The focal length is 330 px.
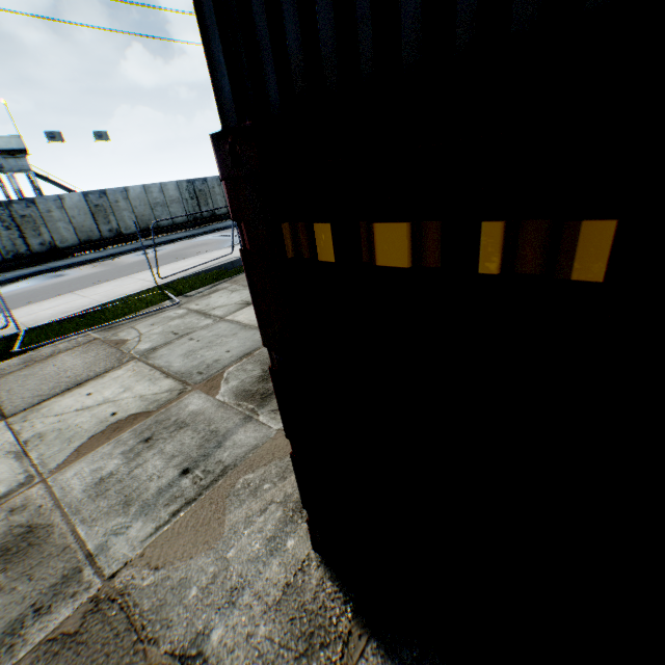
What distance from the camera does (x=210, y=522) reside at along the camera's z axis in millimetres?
3123

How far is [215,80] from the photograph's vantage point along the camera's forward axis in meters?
2.88

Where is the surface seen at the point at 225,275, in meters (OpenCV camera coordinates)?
(-3.74, -1.99, 11.67)

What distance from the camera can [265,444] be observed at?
395cm

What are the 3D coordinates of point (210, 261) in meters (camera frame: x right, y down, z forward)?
(-4.82, -2.81, 13.12)

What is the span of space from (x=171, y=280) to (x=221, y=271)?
1.93m

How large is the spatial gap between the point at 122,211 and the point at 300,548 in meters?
25.3

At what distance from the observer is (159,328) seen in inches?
303

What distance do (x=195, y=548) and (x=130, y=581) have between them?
1.71ft

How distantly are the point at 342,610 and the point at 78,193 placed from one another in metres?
25.4

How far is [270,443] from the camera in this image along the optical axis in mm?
3951

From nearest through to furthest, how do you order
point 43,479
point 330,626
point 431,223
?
point 431,223 < point 330,626 < point 43,479

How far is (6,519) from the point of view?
344 centimetres

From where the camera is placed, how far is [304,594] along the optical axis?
8.16 feet

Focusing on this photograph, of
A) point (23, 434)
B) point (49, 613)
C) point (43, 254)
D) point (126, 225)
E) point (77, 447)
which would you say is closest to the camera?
point (49, 613)

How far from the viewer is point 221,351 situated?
6.26 m

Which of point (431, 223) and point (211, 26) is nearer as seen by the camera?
point (431, 223)

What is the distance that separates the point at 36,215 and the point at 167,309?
16652mm

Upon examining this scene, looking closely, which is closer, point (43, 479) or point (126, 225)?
point (43, 479)

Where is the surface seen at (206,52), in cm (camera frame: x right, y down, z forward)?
(-107, -237, 281)

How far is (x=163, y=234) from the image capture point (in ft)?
78.9

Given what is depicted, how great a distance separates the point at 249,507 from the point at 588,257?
334cm

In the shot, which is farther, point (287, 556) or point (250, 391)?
point (250, 391)
